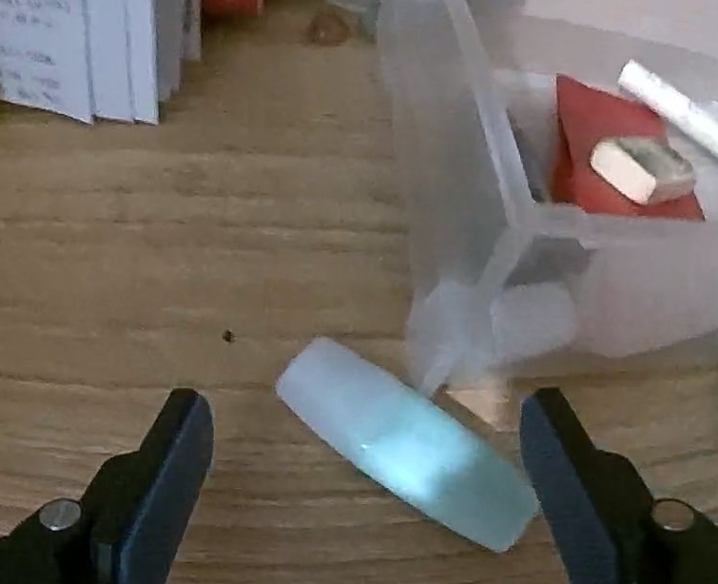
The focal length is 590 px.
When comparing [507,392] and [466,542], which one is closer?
[466,542]

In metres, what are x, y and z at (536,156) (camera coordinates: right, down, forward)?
(0.069, -0.052, 0.215)

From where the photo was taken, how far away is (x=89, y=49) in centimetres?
17.2

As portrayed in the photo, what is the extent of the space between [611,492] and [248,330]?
0.362ft

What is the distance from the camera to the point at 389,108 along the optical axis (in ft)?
0.722

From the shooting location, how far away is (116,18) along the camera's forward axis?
0.161m

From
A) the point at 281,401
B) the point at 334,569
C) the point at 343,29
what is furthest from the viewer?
the point at 343,29

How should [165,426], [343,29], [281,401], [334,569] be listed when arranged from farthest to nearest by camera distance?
[343,29] > [281,401] > [334,569] > [165,426]

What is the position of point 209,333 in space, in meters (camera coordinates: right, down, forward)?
(-0.042, 0.012, 0.161)

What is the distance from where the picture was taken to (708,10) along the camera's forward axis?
0.215 meters

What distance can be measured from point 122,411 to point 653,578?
5.10 inches

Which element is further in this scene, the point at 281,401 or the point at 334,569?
the point at 281,401

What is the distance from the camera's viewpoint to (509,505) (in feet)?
0.436

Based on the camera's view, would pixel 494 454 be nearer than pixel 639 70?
Yes

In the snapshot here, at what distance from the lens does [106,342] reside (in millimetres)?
154

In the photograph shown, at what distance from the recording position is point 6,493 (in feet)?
0.414

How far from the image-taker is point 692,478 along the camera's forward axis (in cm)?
15.3

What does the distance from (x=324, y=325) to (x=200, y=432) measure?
0.220ft

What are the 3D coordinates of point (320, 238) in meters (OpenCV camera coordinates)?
(-0.012, -0.017, 0.184)

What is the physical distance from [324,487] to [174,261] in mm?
81

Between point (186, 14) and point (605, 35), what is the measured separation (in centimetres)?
18.2

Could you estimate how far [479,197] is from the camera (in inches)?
4.27

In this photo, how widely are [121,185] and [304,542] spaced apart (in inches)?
5.04
